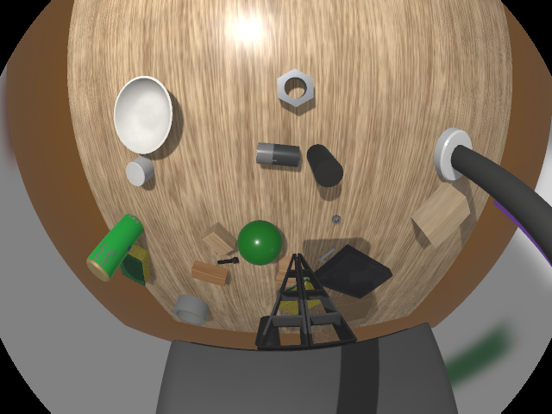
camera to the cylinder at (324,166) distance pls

7.0 in

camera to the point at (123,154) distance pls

9.2 in

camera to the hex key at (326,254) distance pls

12.9 in

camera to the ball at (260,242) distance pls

9.5 in

